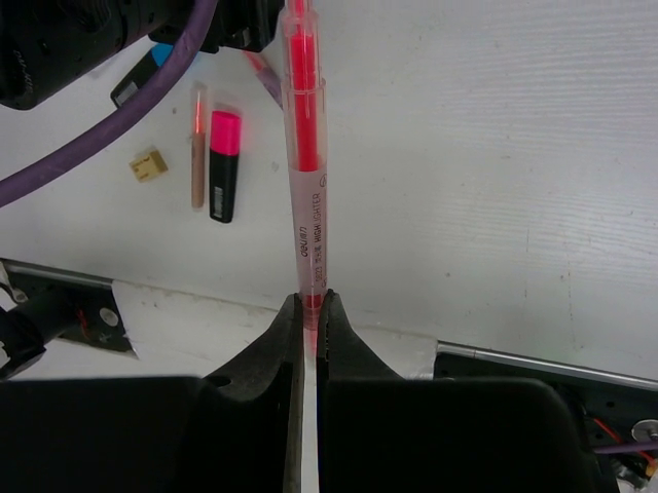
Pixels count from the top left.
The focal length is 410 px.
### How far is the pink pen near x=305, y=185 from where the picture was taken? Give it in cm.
approx. 10.3 centimetres

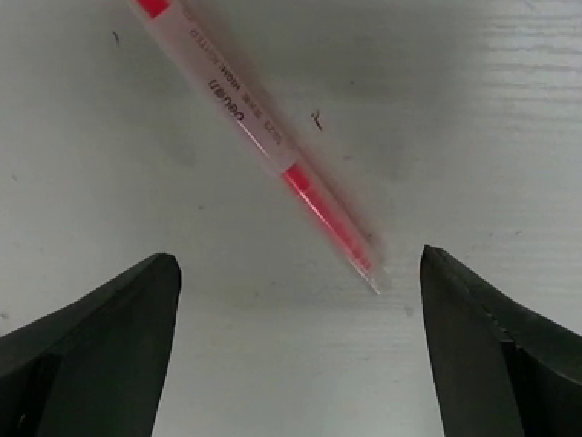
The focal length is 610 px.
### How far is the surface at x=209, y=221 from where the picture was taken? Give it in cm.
approx. 18.2 centimetres

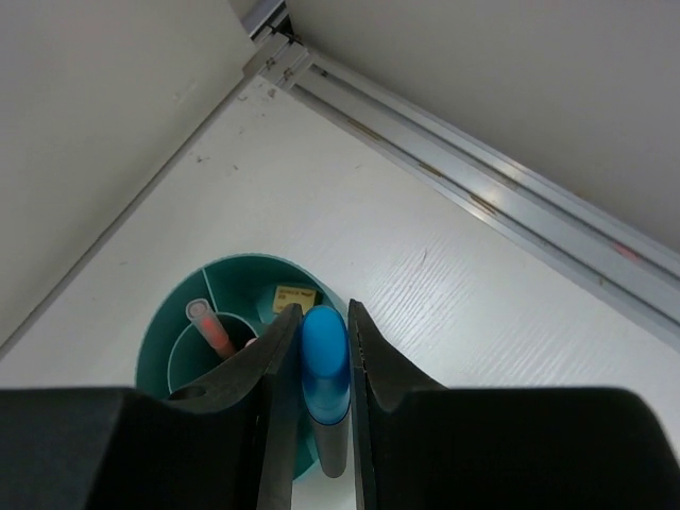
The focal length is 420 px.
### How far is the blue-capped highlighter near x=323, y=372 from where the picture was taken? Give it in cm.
approx. 12.1 centimetres

